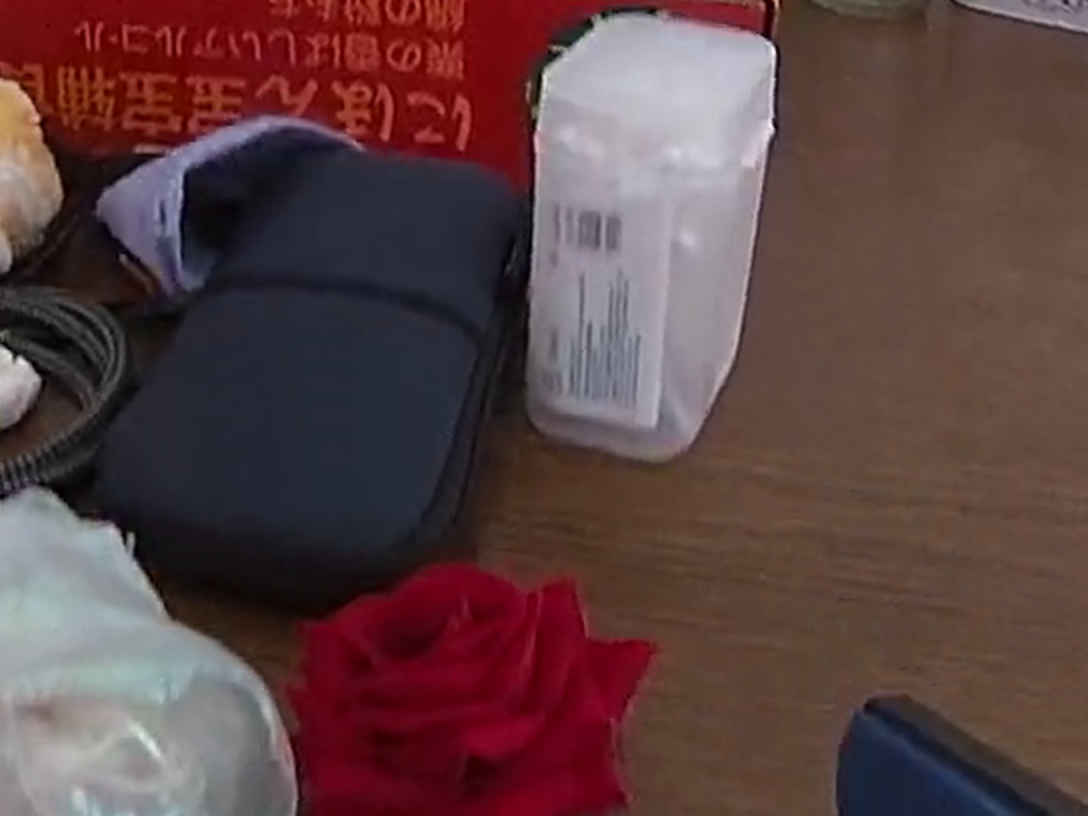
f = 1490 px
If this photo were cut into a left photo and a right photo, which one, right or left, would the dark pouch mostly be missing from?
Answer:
Right.
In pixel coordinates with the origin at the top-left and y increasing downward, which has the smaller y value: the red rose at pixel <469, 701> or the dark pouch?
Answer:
The dark pouch.
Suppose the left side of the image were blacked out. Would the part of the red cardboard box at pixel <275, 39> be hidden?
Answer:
Yes.
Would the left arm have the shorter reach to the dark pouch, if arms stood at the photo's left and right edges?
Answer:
Yes.
